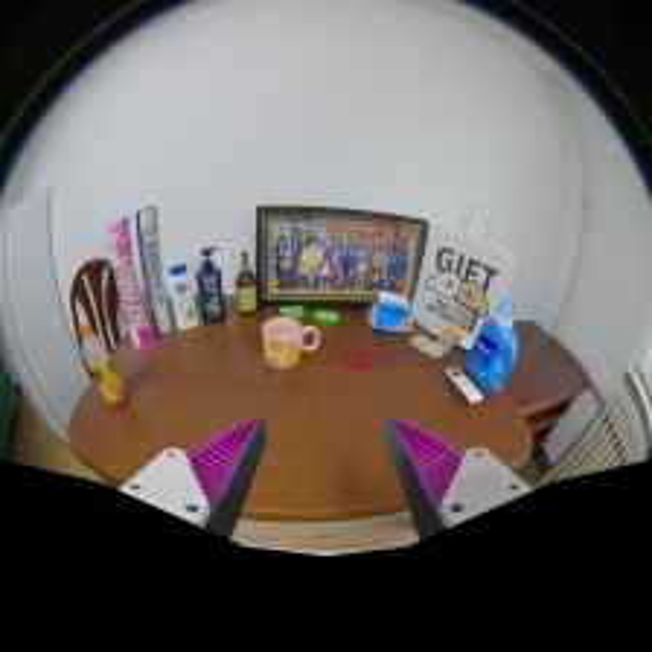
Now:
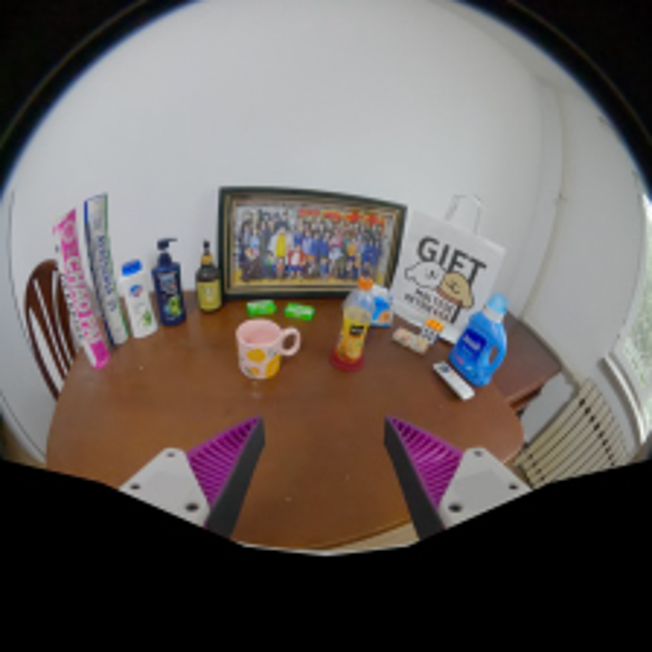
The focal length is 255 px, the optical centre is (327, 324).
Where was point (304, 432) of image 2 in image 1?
[310, 414]
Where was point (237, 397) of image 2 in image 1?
[258, 381]
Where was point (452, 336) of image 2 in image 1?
[469, 343]
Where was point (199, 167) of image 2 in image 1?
[238, 187]
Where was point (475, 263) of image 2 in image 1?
[489, 271]
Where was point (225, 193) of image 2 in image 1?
[261, 211]
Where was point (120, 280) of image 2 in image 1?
[168, 280]
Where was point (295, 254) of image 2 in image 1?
[325, 266]
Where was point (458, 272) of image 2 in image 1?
[473, 280]
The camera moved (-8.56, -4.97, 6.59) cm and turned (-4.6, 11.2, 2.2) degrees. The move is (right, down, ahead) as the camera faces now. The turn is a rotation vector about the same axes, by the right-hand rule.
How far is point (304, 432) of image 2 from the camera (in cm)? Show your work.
Same point in image 1: (310, 414)
Lens distortion: too large to triangulate
Estimated depth ≈ 44.2 cm
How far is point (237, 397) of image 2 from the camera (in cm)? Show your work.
Same point in image 1: (258, 381)
Lens distortion: too large to triangulate
Estimated depth ≈ 48.0 cm
